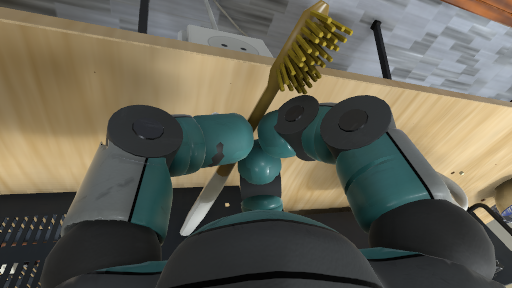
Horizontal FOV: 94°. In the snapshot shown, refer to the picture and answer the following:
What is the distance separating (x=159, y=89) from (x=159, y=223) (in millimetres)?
133

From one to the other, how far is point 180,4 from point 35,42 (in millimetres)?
743

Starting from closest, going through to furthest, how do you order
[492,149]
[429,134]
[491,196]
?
[429,134] < [492,149] < [491,196]

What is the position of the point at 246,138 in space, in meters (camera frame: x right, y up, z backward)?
(-0.004, 0.002, -0.102)

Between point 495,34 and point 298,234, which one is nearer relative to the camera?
point 298,234

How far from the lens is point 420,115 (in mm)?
268

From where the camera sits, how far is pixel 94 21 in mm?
740

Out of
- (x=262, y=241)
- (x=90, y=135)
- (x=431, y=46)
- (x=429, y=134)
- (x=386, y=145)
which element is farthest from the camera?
(x=431, y=46)

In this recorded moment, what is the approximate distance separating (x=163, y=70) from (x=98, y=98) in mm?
50

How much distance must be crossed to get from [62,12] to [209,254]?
3.166ft

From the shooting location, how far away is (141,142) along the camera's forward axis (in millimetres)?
74

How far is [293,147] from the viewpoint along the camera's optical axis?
0.335 ft

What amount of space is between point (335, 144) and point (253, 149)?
49mm

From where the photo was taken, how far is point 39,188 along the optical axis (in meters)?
0.212

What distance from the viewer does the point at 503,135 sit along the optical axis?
347 millimetres

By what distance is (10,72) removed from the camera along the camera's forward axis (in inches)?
5.68

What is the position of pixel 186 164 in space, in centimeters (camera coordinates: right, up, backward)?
(-2.5, -0.7, -8.6)

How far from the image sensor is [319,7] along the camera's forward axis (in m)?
0.080

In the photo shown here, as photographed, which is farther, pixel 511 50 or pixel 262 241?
pixel 511 50

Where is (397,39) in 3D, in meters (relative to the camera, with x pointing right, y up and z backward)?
(0.612, 0.452, -1.042)

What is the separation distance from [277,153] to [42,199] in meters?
0.227

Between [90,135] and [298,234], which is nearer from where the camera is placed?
[298,234]

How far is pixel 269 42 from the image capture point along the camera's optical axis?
3.009 feet
